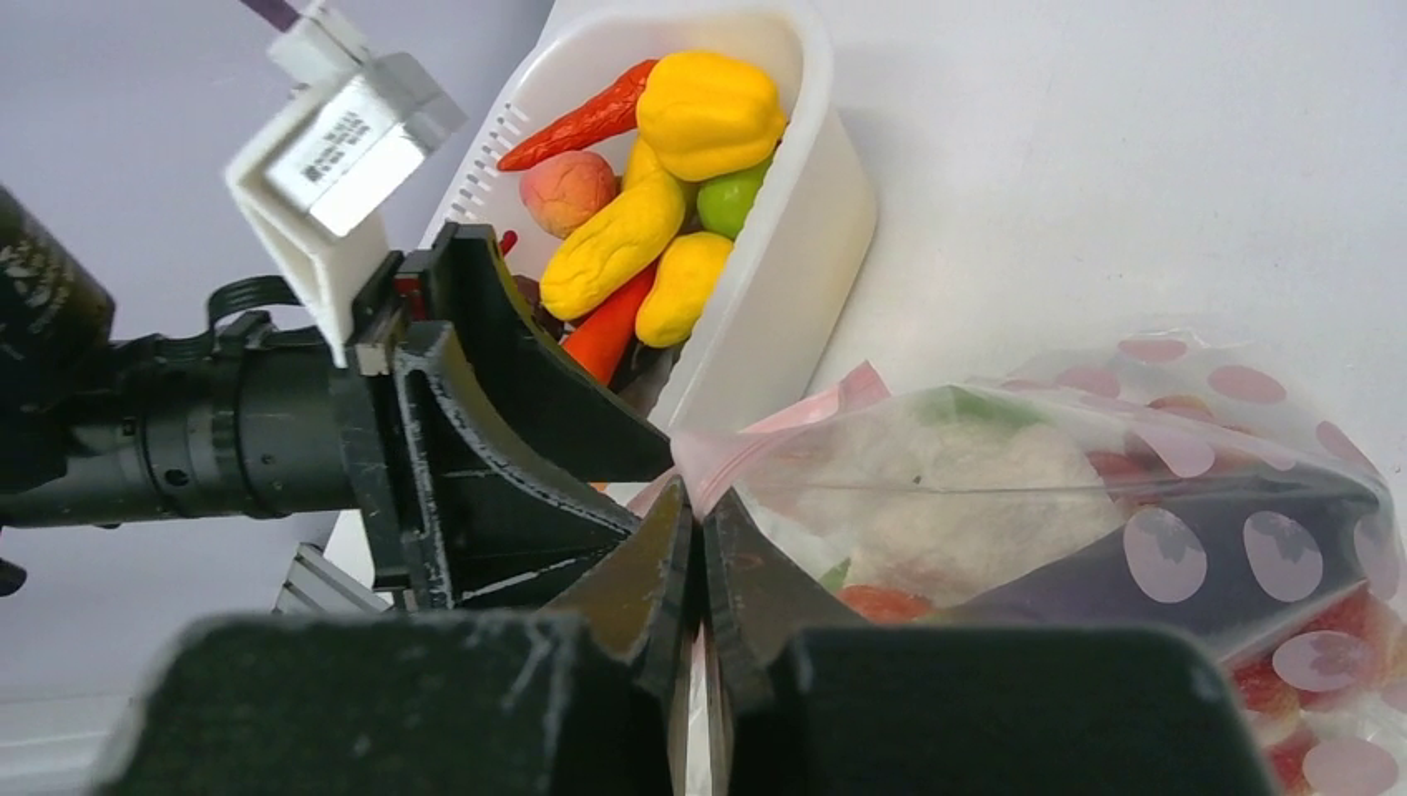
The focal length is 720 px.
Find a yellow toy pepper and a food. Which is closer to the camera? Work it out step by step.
Yellow toy pepper: pixel (710, 120), depth ≈ 42.6 cm
Food: pixel (569, 183), depth ≈ 48.3 cm
Compare the depths: 42.6 < 48.3
Answer: yellow toy pepper
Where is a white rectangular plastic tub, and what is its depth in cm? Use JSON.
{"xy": [754, 349], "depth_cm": 36.9}
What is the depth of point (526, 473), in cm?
19.2
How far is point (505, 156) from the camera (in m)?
0.51
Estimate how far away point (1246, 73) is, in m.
0.37
